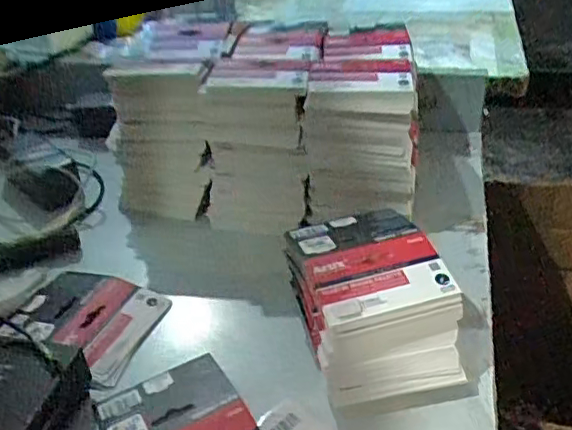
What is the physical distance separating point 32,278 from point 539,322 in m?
0.763

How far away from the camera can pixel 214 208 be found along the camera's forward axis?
638 millimetres

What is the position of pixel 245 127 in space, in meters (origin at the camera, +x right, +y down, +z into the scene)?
(-0.042, -0.089, 0.590)

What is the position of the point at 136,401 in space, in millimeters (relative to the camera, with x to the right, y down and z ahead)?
(-116, 144, 449)

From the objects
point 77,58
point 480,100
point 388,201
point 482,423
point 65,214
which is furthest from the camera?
point 77,58

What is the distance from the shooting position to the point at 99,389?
18.07 inches

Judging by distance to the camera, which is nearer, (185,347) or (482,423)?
(482,423)

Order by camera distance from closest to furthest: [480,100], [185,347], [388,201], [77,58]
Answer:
[185,347]
[388,201]
[480,100]
[77,58]

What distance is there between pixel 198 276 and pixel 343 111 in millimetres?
221

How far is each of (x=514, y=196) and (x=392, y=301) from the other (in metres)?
0.546

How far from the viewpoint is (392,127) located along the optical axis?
55.2 cm

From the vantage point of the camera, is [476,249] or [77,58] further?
[77,58]

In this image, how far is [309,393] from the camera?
17.78 inches

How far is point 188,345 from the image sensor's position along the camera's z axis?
495 millimetres

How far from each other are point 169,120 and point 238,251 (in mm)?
156

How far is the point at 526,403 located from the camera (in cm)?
95.2

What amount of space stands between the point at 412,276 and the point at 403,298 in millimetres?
21

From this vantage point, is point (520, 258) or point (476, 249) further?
point (520, 258)

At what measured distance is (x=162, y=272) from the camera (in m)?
0.592

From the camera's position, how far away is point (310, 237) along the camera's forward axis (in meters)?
0.480

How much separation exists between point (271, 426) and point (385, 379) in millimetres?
91

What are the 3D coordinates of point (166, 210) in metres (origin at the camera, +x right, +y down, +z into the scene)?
(-0.136, -0.005, 0.659)

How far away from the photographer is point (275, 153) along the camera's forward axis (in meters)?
0.585
